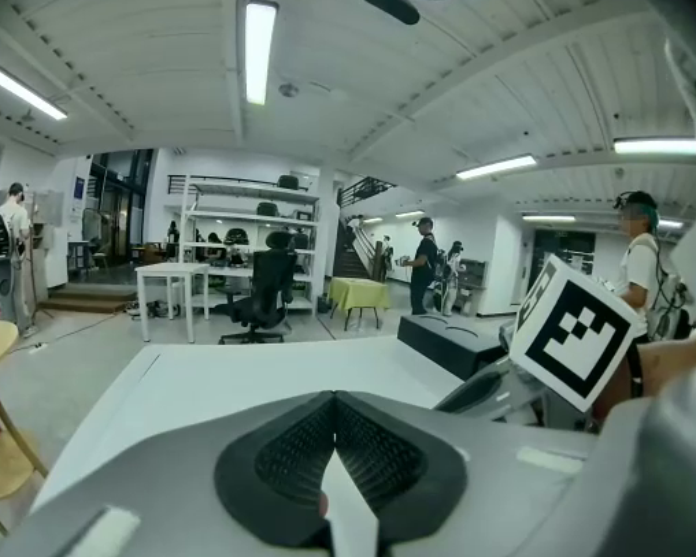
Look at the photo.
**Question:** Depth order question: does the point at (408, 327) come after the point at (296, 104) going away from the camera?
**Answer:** no

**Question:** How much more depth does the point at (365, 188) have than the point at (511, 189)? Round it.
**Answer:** 9 ft

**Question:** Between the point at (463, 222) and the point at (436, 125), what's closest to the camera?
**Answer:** the point at (436, 125)

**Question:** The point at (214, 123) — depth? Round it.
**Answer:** 8 ft

